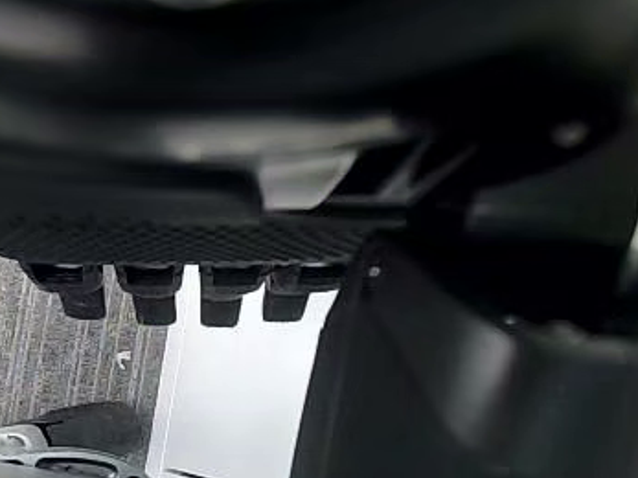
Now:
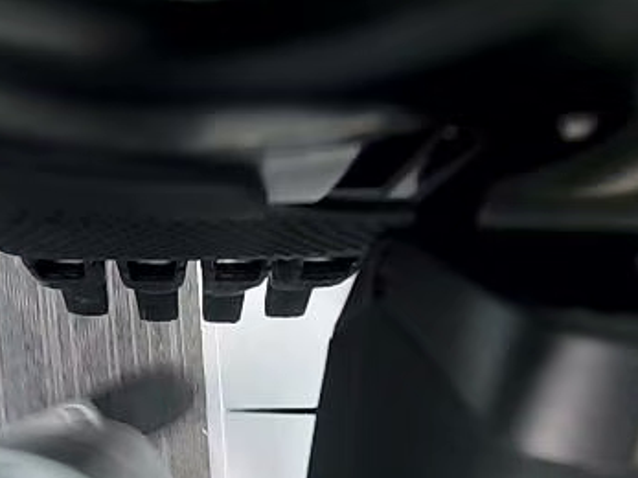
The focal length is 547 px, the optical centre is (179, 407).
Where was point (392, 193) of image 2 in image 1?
on the gripper
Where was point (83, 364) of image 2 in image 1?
[41, 396]
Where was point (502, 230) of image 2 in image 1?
on the gripper
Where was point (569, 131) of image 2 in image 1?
on the gripper
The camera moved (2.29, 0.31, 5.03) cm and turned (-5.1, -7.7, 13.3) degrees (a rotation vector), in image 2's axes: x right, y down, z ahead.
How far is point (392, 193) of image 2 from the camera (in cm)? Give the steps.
Same point in image 1: it moves with the camera, so can't triangulate
Estimated depth ≈ 5.4 cm
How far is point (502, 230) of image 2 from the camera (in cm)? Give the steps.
Same point in image 1: it moves with the camera, so can't triangulate
Estimated depth ≈ 4.7 cm
